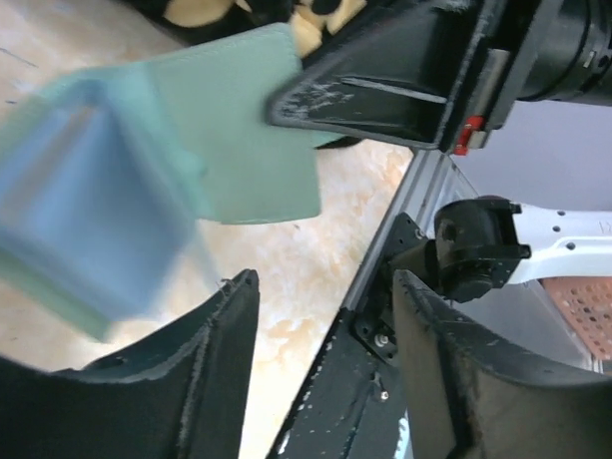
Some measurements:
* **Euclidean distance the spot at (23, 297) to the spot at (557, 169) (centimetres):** 69.4
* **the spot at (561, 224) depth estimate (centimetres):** 38.4
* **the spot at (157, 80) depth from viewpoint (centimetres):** 16.7
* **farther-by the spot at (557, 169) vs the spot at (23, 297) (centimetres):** 38.4
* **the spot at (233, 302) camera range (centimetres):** 11.1
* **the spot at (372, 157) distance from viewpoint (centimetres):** 57.2
